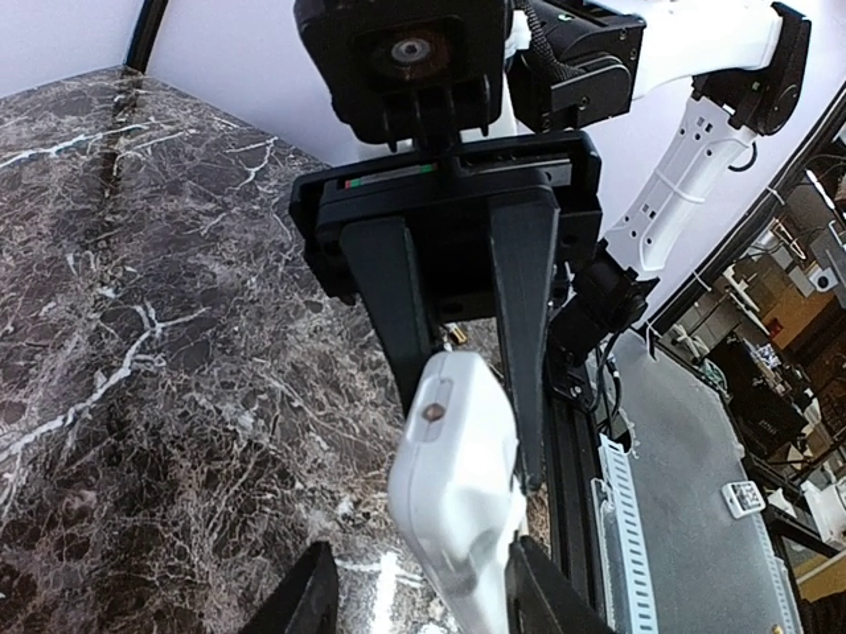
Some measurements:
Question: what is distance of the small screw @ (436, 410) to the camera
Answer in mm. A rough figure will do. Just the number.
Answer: 95

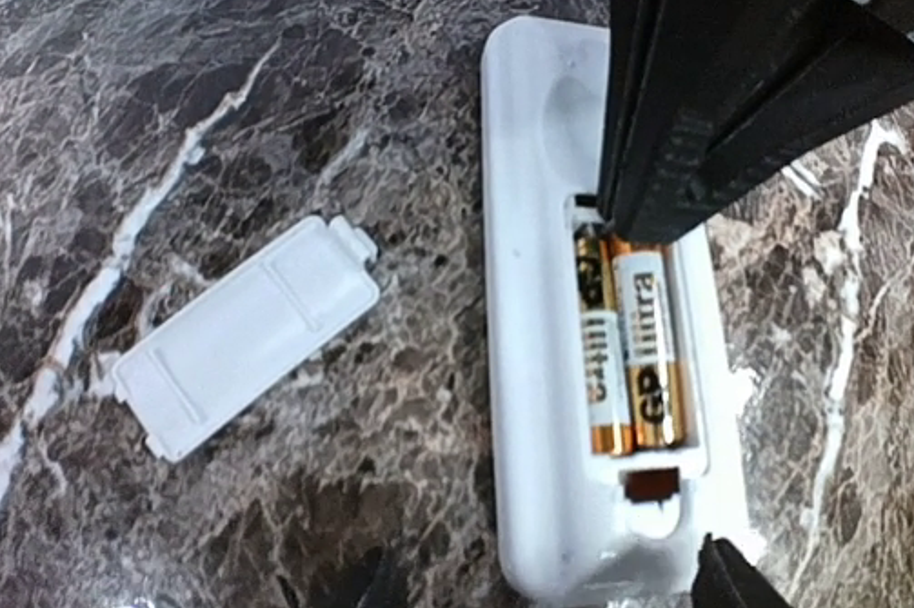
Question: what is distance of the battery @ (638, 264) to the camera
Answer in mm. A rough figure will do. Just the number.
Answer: 122

